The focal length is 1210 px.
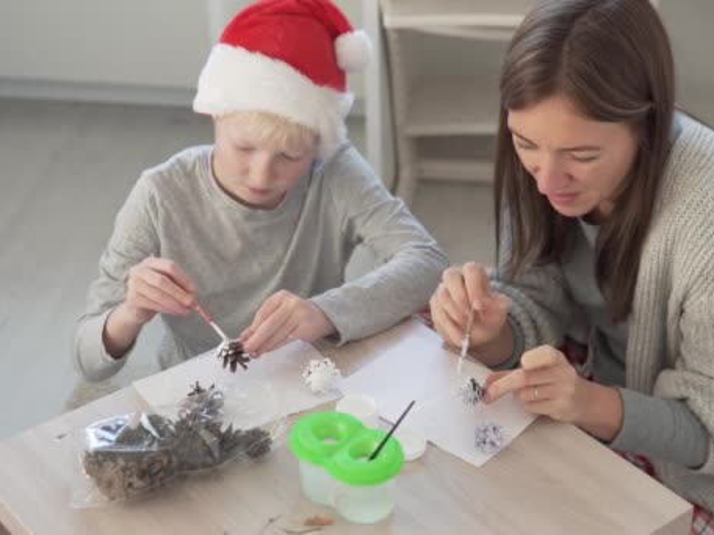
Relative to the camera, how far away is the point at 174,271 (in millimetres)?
1375

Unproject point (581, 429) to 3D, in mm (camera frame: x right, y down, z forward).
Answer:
(242, 175, 1297)

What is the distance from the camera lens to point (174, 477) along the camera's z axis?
1159mm

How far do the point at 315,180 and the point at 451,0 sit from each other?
96cm

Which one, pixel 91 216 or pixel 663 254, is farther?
pixel 91 216

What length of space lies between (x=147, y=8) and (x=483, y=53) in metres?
0.82

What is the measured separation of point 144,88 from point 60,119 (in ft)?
0.76

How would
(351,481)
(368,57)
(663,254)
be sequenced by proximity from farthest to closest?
(368,57)
(663,254)
(351,481)

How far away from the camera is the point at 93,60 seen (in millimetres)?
3070

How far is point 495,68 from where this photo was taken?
9.68 feet

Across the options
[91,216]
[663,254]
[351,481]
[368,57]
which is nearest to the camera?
[351,481]

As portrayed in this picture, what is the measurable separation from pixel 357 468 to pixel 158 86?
7.33ft

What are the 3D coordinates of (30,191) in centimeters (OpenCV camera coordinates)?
(-76, -18, 283)

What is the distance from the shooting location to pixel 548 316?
1.53 meters

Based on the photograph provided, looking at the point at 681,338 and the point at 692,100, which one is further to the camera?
the point at 692,100

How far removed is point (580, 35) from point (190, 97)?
81.5 inches

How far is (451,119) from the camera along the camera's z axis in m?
2.70

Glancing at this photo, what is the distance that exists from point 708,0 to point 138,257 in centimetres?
181

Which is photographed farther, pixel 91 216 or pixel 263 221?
pixel 91 216

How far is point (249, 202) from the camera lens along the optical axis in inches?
63.7

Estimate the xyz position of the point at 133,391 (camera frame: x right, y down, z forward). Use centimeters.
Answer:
(-24, 13, 131)

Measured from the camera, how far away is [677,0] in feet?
9.40

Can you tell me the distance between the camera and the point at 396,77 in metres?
2.59
